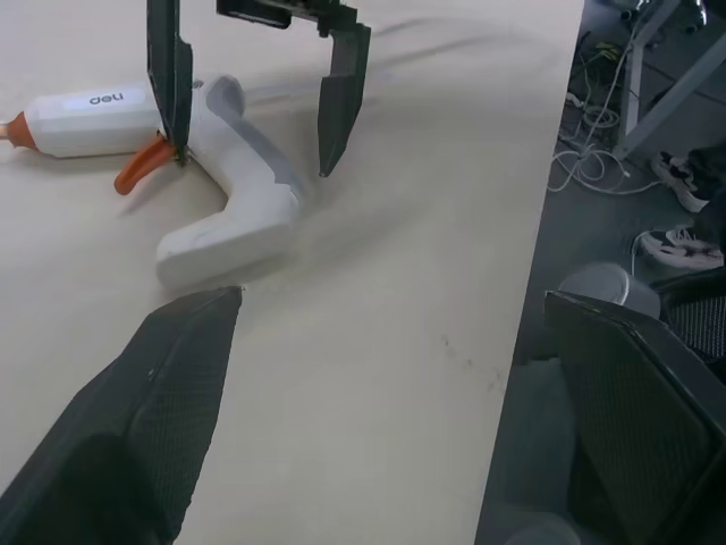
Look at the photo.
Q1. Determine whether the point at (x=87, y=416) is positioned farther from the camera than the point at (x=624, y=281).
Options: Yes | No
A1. No

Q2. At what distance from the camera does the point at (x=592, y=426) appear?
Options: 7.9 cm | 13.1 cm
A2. 7.9 cm

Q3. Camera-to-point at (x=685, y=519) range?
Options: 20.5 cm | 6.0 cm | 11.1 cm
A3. 6.0 cm

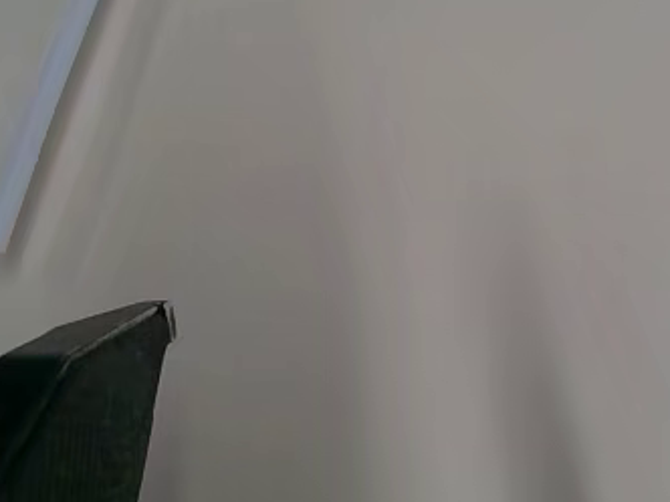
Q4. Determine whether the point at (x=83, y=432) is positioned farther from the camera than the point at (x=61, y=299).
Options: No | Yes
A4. No

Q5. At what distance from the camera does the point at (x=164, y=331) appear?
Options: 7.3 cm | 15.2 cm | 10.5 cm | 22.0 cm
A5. 10.5 cm

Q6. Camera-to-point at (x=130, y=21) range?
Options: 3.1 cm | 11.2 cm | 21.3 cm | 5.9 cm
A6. 21.3 cm

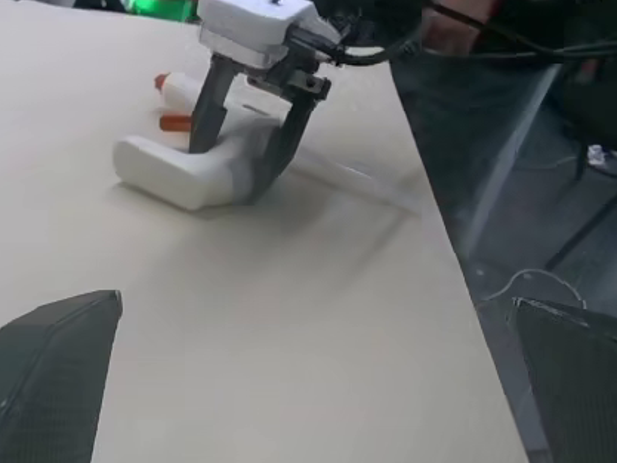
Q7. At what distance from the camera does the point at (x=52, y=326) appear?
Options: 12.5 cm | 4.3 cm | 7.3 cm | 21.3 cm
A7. 7.3 cm

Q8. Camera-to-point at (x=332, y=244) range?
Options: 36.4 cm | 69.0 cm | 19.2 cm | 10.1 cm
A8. 36.4 cm

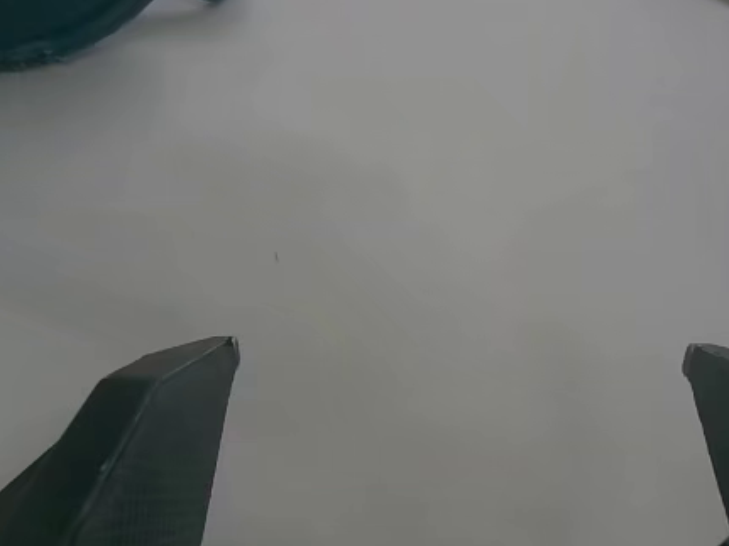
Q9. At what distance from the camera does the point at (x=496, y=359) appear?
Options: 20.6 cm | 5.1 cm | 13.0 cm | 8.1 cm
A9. 13.0 cm

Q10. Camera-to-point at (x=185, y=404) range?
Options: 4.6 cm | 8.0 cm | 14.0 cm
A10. 8.0 cm

